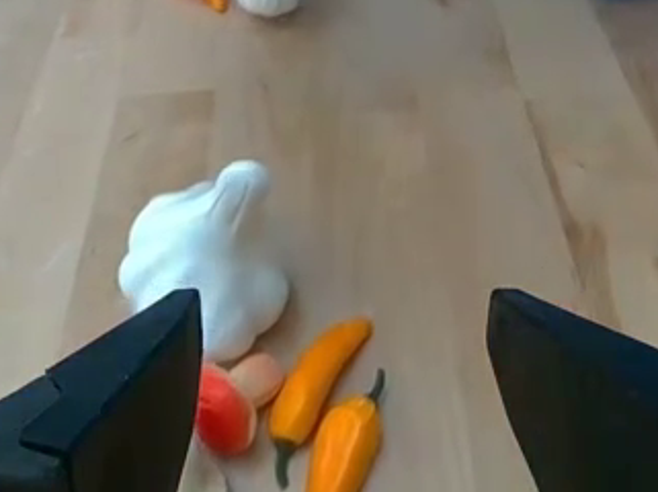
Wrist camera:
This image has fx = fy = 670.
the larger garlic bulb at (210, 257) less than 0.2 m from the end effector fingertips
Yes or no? yes
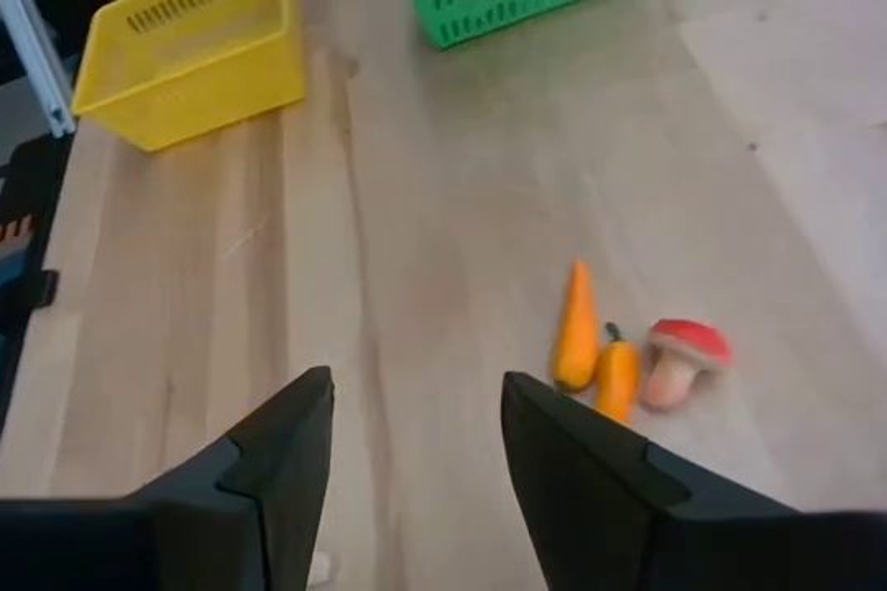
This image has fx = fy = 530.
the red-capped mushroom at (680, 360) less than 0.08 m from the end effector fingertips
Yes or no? no
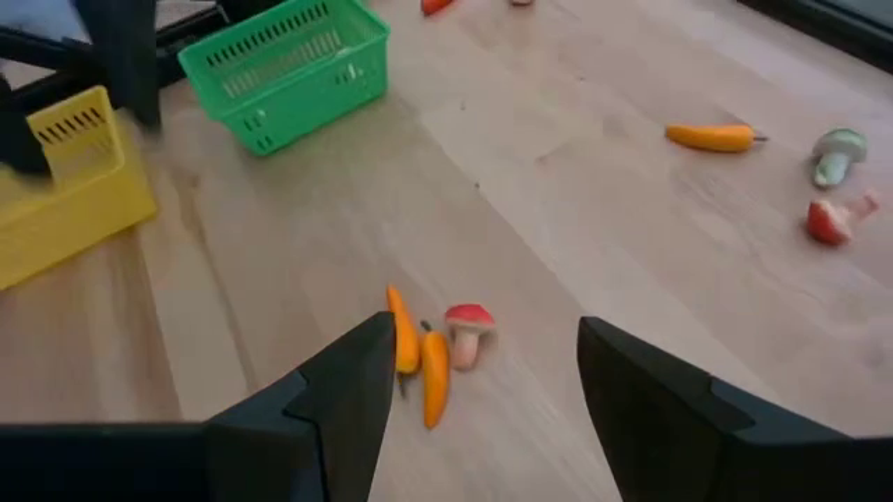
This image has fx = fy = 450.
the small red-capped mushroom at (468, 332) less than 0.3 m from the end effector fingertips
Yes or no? yes
